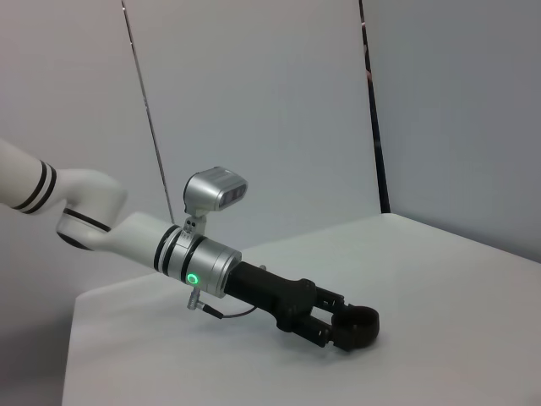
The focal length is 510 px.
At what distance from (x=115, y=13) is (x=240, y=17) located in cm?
19.2

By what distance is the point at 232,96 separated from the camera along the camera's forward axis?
0.850m

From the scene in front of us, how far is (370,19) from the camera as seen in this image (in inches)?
35.81

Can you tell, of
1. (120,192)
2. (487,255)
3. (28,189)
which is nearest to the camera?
(28,189)

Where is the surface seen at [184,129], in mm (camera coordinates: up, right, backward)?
(121, -149, -834)

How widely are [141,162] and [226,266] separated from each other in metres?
0.345

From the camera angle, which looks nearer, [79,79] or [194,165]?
[79,79]

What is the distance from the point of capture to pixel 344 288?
692mm

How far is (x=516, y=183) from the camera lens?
0.699 meters

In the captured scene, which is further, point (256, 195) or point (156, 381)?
point (256, 195)

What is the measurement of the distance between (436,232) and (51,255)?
0.620 meters

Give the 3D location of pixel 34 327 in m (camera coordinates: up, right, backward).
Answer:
(-0.195, -0.381, -0.815)

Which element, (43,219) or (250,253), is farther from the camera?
(250,253)

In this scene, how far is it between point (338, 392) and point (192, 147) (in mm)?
498

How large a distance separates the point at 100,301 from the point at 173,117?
307 mm

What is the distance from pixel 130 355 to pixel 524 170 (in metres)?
0.549

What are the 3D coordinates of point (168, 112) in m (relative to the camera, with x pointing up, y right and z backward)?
(0.146, -0.172, -0.819)

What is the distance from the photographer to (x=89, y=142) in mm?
788

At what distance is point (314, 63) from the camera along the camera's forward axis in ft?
2.913

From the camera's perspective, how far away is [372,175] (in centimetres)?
97.9

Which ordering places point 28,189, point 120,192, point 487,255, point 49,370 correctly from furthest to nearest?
point 49,370 > point 487,255 > point 120,192 > point 28,189

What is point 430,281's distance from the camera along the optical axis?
26.58 inches

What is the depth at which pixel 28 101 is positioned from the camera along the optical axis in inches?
29.44
